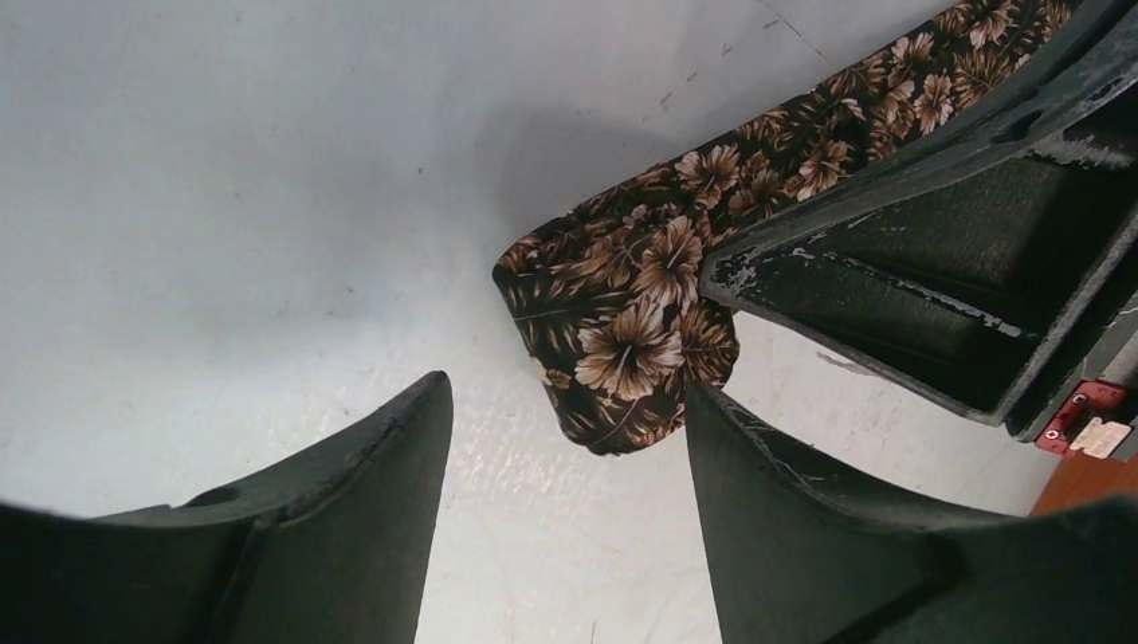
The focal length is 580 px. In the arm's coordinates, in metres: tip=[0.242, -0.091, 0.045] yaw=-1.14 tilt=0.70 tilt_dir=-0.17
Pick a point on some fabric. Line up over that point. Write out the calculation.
Fabric: at (626, 336)
Going straight down, the gripper lands at: (556, 385)
Offset right in the picture ≈ 0.015 m
Offset up in the picture ≈ 0.015 m
Picture right, in the arm's axes = (cos(yaw), sin(yaw)) = (cos(-1.14), sin(-1.14)) = (0.418, -0.909)
Picture up, in the arm's axes = (-sin(yaw), cos(yaw)) = (0.909, 0.418)
Move = offset right × picture right + offset up × picture up = 0.015 × (0.418, -0.909) + 0.015 × (0.909, 0.418) = (0.020, -0.007) m
Target = tip + move = (0.242, -0.091) + (0.020, -0.007) = (0.262, -0.098) m
Distance to move = √(0.020² + (-0.007)²) = 0.021 m
Lined up before the move (within 0.02 m)? 0.021 ≥ 0.02, so no
